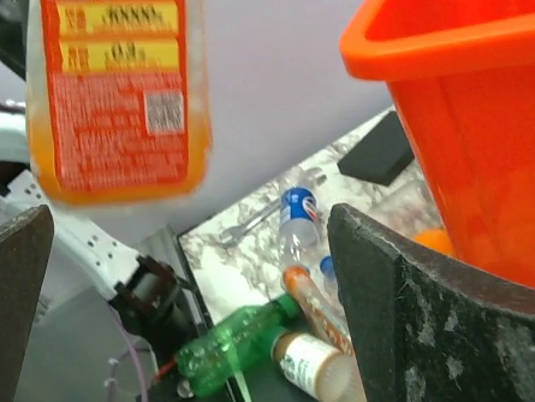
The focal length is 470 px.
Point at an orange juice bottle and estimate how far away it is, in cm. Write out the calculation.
Pixel: (119, 124)
Edges: (29, 33), (203, 33)
Span in pixels = 203 - 29 = 174 px
Physical span ≈ 5.8 cm
Distance from the camera = focal length × physical span / span in pixels = 470 × 5.8 / 174 = 15.7 cm
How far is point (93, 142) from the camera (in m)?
0.16
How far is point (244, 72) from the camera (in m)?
0.87
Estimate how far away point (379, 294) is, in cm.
10.4
